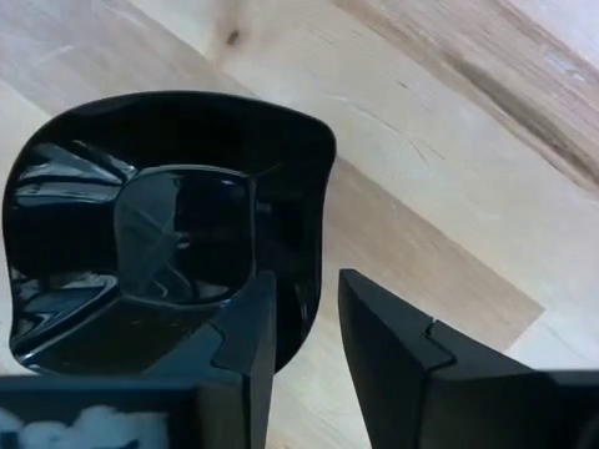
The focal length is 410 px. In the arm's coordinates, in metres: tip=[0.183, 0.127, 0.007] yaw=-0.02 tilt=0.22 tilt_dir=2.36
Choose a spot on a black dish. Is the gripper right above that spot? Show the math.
Black dish: pixel (156, 225)
Where the gripper would land: (320, 274)
Gap right in the image: about -0.045 m
Gap up in the image: about 0.016 m
Image right, in the arm's axes = (cos(yaw), sin(yaw)) = (cos(-0.02), sin(-0.02)) = (1.000, -0.020)
Image up, in the arm's axes = (-sin(yaw), cos(yaw)) = (0.020, 1.000)
Move = gap right * image right + gap up * image up = -0.045 * (1.000, -0.020) + 0.016 * (0.020, 1.000) = (-0.045, 0.017) m
New position = tip + move = (0.183, 0.127) + (-0.045, 0.017) = (0.138, 0.144) m
Distance to move = sqrt((-0.045)^2 + 0.017^2) = 0.048 m
Lined up (within 0.02 m)? 0.048 >= 0.02, so no
